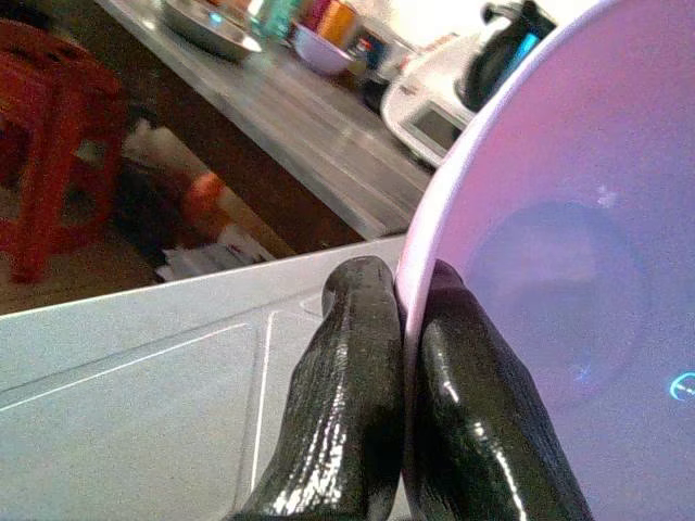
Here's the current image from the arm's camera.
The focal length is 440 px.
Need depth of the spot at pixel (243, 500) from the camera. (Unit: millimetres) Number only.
133
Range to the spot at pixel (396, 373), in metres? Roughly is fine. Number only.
0.06
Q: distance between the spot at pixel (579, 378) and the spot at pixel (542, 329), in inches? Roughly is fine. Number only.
1
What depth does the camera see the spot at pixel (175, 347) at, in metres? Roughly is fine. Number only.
0.16
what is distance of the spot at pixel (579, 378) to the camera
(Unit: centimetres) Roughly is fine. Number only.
14
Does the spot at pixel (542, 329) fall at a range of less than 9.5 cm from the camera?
No
